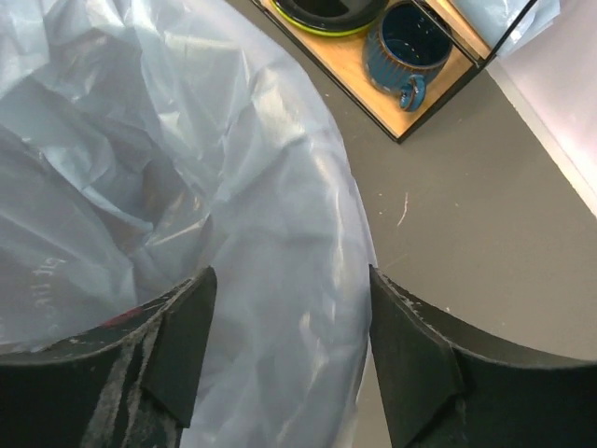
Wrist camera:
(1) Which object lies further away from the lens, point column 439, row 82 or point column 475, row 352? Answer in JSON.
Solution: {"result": "point column 439, row 82"}
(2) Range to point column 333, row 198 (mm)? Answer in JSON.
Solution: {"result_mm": 129}
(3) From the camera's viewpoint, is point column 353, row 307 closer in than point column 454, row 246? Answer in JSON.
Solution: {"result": true}
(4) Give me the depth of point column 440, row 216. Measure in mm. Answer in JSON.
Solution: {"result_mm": 419}
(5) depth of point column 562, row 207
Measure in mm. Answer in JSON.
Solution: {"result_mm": 443}
